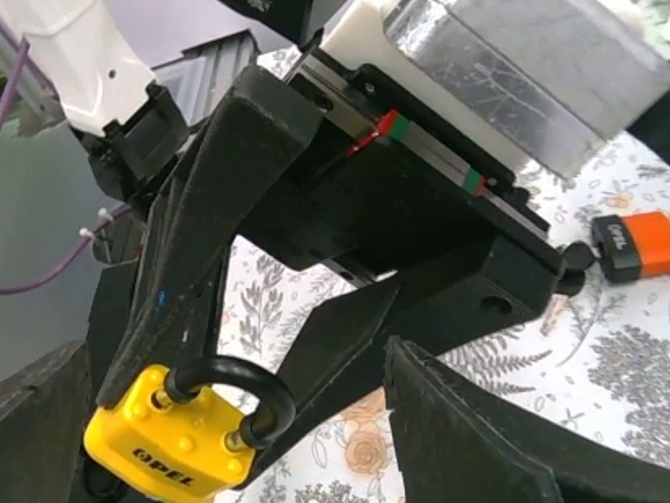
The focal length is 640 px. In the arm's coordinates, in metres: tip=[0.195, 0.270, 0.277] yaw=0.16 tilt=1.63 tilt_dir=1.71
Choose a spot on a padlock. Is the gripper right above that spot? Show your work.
Padlock: at (171, 440)
Where the gripper would land: (272, 404)
Error right in the image ≈ -0.038 m
Error up in the image ≈ 0.005 m (measured parallel to the ground, though from here the point appears below the landing spot)
Image right, in the arm's axes = (cos(yaw), sin(yaw)) = (cos(0.16), sin(0.16)) = (0.987, 0.159)
Image up, in the arm's axes = (-sin(yaw), cos(yaw)) = (-0.159, 0.987)
Move = error right · image right + error up · image up = -0.038 · (0.987, 0.159) + 0.005 · (-0.159, 0.987) = (-0.038, -0.001) m
Goal = tip + move = (0.195, 0.270) + (-0.038, -0.001) = (0.157, 0.269) m
Length of the move = √((-0.038)² + (-0.001)²) = 0.038 m
Lined up (within 0.02 m)? 0.038 ≥ 0.02, so no
